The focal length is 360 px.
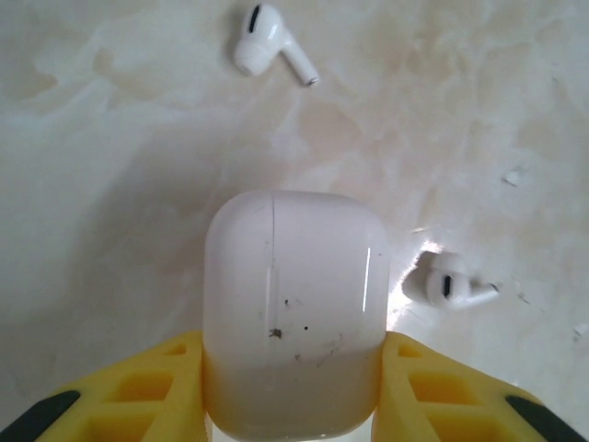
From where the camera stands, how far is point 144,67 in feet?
0.396

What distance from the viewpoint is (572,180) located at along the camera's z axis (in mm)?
167

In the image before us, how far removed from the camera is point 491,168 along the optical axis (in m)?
0.156

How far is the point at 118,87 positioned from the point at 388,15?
10.8 cm

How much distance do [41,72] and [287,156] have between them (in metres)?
0.083

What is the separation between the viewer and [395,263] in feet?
0.467

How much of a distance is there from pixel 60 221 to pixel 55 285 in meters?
0.020

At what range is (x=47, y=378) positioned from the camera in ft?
0.364

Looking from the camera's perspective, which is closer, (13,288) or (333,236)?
(333,236)

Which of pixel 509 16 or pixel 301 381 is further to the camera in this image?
pixel 509 16

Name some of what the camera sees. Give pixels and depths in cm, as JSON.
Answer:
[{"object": "charging case", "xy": [292, 276], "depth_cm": 7.7}, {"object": "table", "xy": [111, 184], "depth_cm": 11.7}]

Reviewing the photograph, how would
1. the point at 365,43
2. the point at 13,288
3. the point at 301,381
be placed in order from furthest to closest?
the point at 365,43, the point at 13,288, the point at 301,381

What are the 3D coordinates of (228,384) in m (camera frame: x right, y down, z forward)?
(-0.013, 0.034, 0.076)

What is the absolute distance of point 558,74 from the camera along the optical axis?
16.7 centimetres

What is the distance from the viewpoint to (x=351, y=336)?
0.079 meters

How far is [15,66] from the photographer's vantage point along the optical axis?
111 mm

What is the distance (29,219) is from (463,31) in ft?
0.593

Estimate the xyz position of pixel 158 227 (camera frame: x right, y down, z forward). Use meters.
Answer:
(-0.043, 0.001, 0.121)
